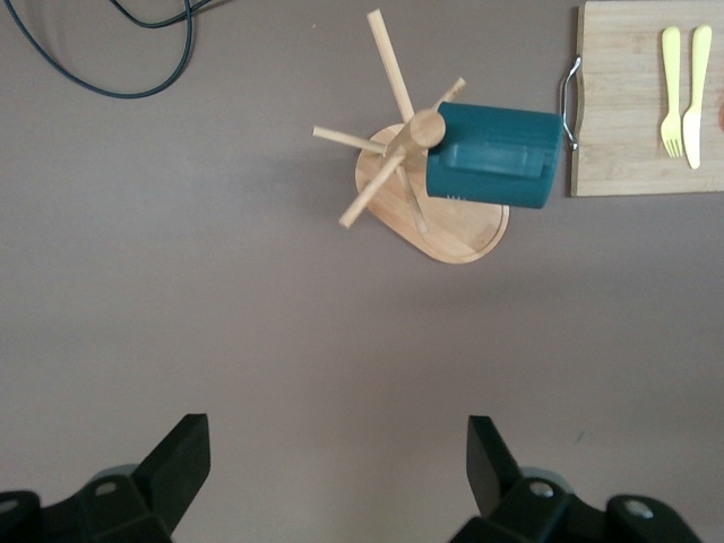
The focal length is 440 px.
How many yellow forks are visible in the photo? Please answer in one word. One
Work out how much farther the surface at [85, 359] lies from the camera than the surface at [437, 127] does. Use millimetres. 307 millimeters
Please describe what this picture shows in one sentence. The picture shows a grey surface viewed from above, with a teal cup hanging on a wooden stand, a wooden board holding yellow utensils, a dark cable, and two black gripper parts at the lower edge.
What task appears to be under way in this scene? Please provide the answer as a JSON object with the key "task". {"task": "hanging a cup on a wooden stand or removing it from the stand"}
Which object lies further away from the lens, the rack at [453, 231] or the cup at [492, 158]? the rack
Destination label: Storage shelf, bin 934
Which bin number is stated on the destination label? Bin 934
